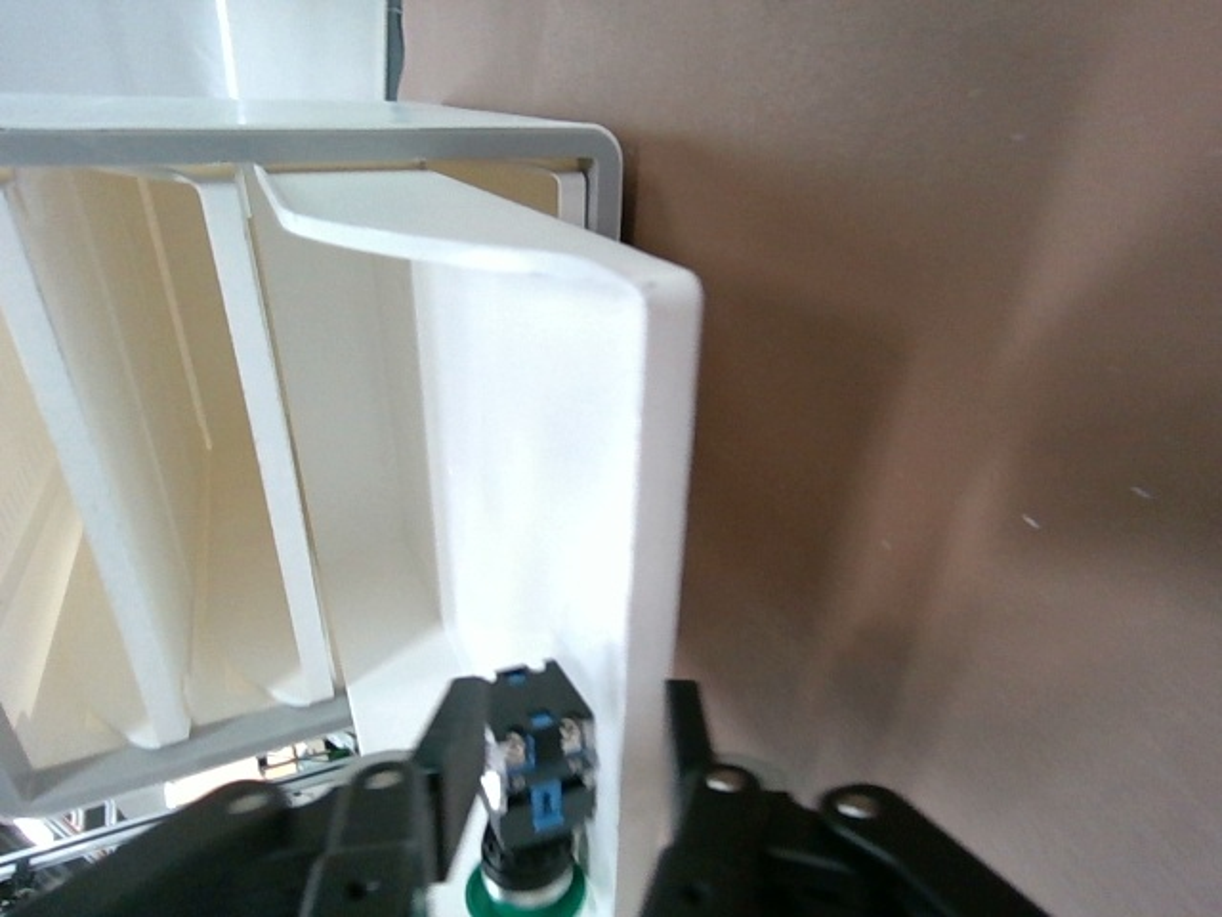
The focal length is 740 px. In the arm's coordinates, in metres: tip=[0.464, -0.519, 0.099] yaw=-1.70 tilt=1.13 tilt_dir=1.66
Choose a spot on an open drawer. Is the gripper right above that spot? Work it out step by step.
Open drawer: at (650, 556)
Spot straight below the gripper: (630, 727)
Error right in the image ≈ 0.008 m
Error up in the image ≈ 0.046 m
Image right, in the arm's axes = (cos(yaw), sin(yaw)) = (cos(-1.70), sin(-1.70)) = (-0.129, -0.992)
Image up, in the arm's axes = (-sin(yaw), cos(yaw)) = (0.992, -0.129)
Move = error right × image right + error up × image up = 0.008 × (-0.129, -0.992) + 0.046 × (0.992, -0.129) = (0.045, -0.014) m
Goal = tip + move = (0.464, -0.519) + (0.045, -0.014) = (0.509, -0.533) m
Distance to move = √(0.045² + (-0.014)²) = 0.047 m
Lined up (within 0.02 m)? 0.047 ≥ 0.02, so no
